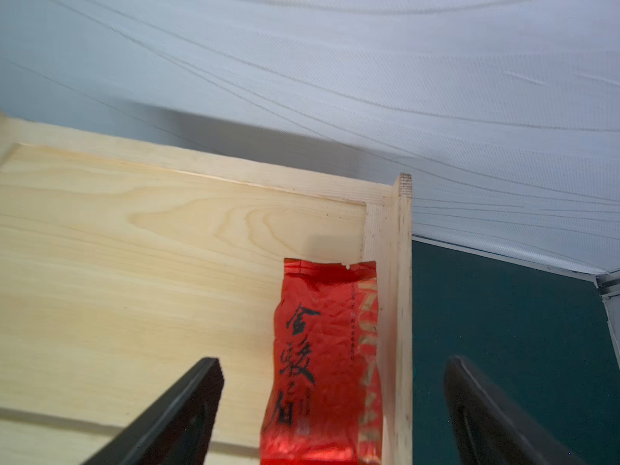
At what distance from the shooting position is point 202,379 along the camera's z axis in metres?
0.09

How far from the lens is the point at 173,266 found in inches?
6.64

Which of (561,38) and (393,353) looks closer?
(393,353)

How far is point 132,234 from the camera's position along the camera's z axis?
0.578ft

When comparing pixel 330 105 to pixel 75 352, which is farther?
pixel 330 105

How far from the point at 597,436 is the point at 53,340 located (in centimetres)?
56.3

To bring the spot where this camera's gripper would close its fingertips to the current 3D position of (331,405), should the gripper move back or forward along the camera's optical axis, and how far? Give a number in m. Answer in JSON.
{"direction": "forward", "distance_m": 0.019}

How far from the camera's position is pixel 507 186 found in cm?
30.3

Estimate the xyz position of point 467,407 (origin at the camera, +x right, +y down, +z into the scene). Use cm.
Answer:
(5.1, 5.3, 8.2)

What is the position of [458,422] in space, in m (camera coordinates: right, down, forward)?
(0.050, 0.060, 0.086)

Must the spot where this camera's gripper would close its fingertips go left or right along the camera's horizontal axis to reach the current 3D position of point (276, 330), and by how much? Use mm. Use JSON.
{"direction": "left", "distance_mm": 23}

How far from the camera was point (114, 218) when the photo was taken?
0.592 ft

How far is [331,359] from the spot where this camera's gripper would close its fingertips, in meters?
0.03

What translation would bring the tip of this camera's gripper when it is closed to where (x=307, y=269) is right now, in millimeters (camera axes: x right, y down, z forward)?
(-8, -29, 51)

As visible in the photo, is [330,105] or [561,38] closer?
[561,38]

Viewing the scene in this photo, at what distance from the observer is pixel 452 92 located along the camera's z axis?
0.23 m

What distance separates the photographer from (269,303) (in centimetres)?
16.1

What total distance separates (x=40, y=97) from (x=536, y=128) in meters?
0.58

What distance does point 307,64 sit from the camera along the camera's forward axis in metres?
0.24

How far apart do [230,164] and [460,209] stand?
0.32 m

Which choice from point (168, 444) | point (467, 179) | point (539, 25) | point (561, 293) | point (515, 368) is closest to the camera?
point (168, 444)

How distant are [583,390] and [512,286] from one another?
0.15m

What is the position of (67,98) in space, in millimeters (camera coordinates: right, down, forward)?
(-303, -157, 345)

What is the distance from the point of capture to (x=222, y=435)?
133 millimetres

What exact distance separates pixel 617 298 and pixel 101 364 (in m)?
0.65

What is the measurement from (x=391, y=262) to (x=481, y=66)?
181 millimetres

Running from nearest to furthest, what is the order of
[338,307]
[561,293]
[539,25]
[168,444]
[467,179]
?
[168,444], [338,307], [539,25], [467,179], [561,293]
